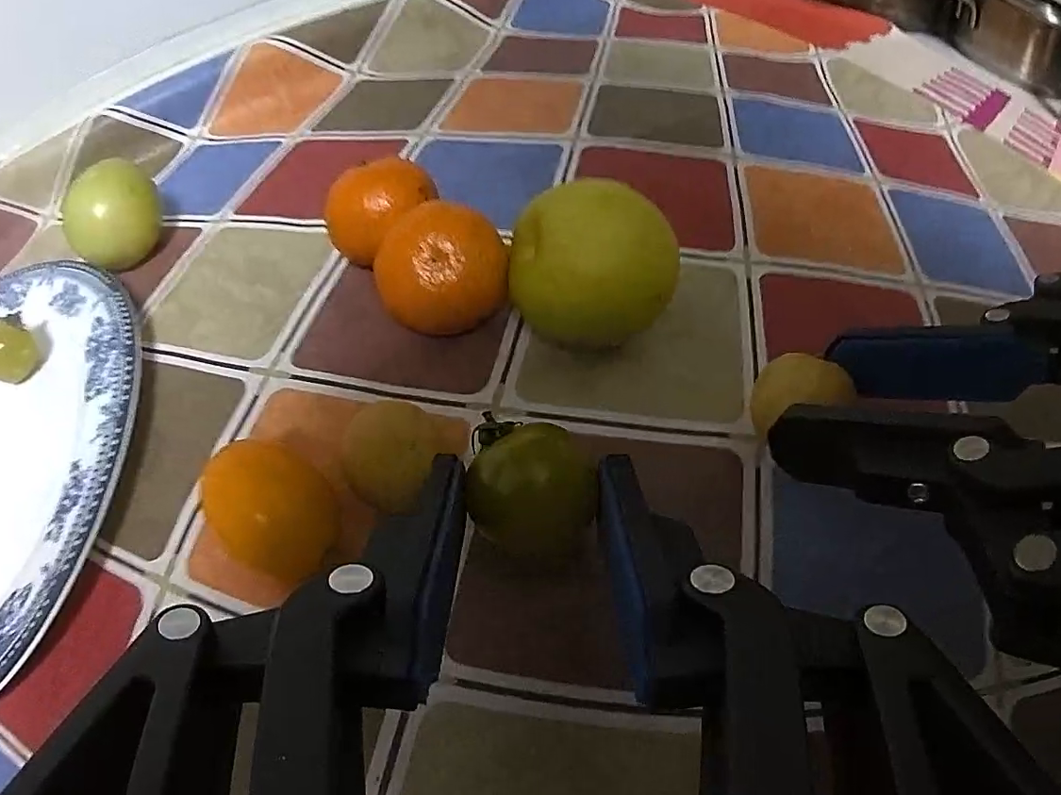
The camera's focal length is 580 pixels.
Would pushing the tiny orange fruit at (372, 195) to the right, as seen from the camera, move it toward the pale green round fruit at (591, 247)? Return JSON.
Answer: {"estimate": "yes"}
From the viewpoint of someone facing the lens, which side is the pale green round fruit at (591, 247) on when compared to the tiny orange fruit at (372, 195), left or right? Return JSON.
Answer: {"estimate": "left"}
